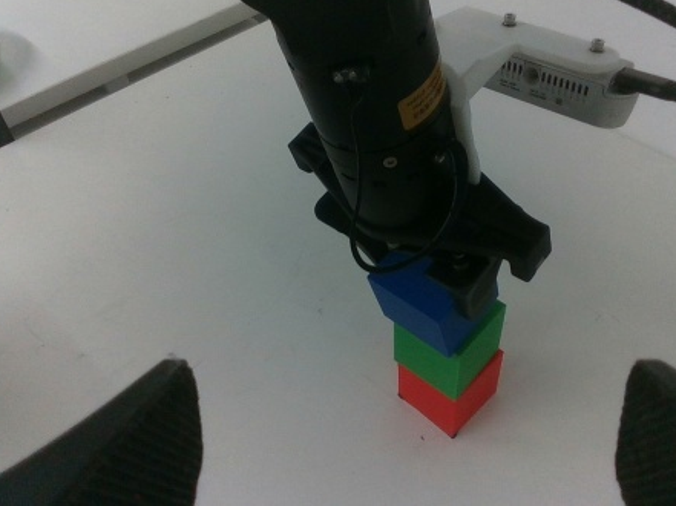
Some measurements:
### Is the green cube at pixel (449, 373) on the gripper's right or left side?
Pretty sure it's right.

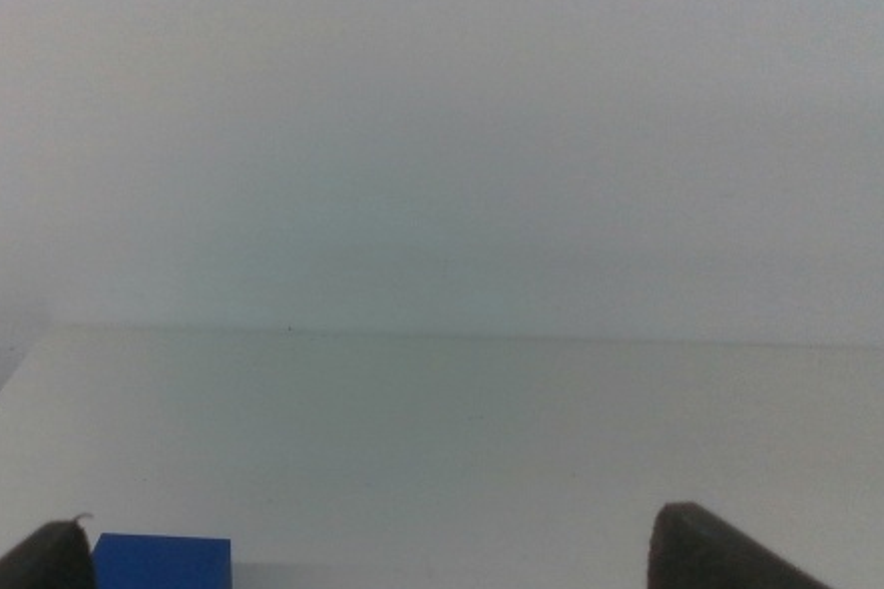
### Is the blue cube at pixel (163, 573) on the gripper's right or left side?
Pretty sure it's left.

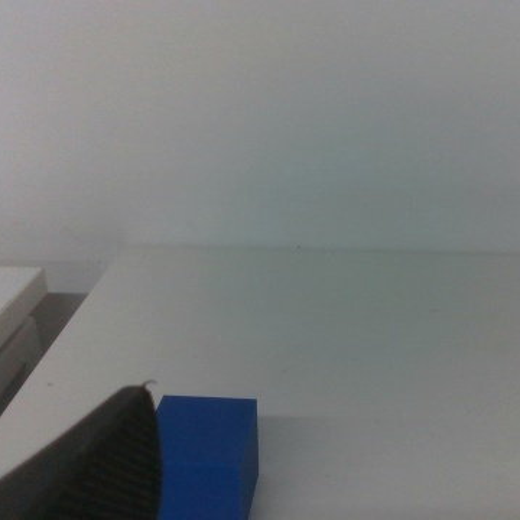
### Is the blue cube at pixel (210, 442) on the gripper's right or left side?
Pretty sure it's left.

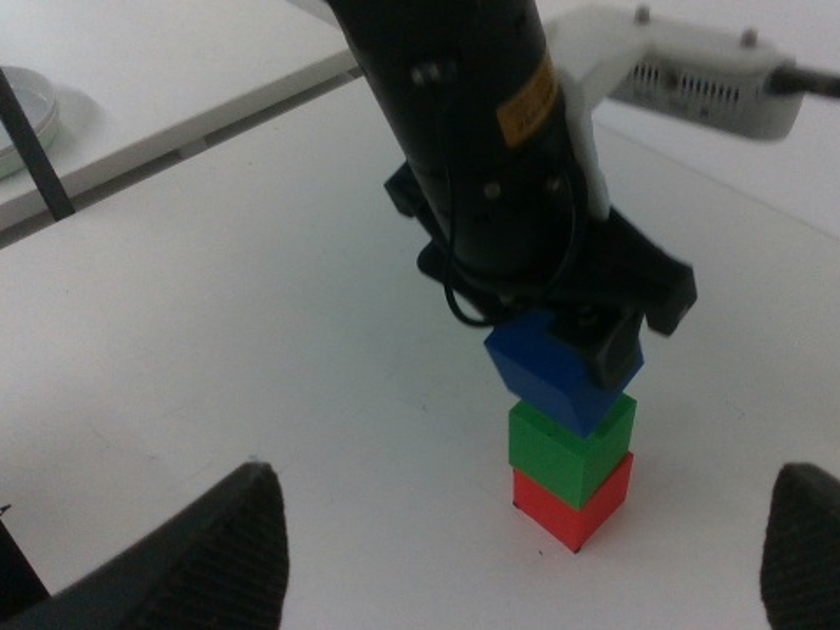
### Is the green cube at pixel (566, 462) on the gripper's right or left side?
Pretty sure it's right.

